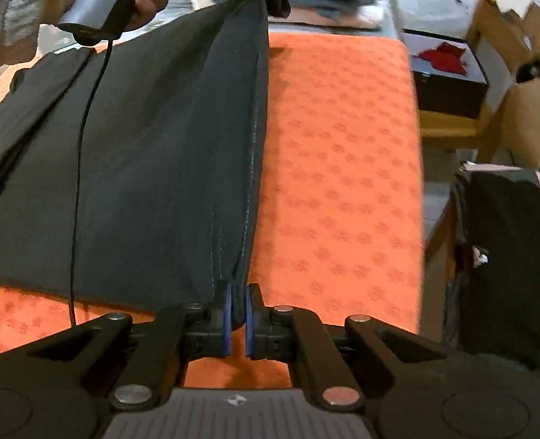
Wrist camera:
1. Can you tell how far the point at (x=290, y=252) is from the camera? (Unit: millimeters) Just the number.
278
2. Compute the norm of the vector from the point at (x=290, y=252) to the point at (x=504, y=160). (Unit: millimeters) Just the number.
936
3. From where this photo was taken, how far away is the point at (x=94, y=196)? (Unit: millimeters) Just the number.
316
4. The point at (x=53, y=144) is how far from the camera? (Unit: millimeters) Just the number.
365
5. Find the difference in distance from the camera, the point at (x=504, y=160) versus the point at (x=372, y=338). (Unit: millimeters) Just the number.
802
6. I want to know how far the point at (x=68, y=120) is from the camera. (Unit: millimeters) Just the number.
384
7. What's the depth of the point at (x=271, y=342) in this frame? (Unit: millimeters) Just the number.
93
